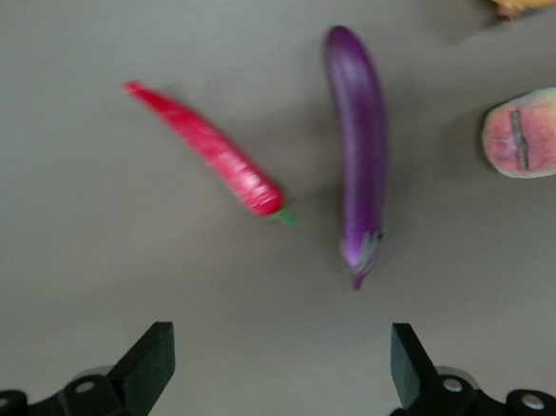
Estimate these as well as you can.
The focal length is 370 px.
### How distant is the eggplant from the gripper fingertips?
187 mm

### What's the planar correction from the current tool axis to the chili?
left by 75 mm / up by 85 mm

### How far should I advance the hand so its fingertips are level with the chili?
167 mm

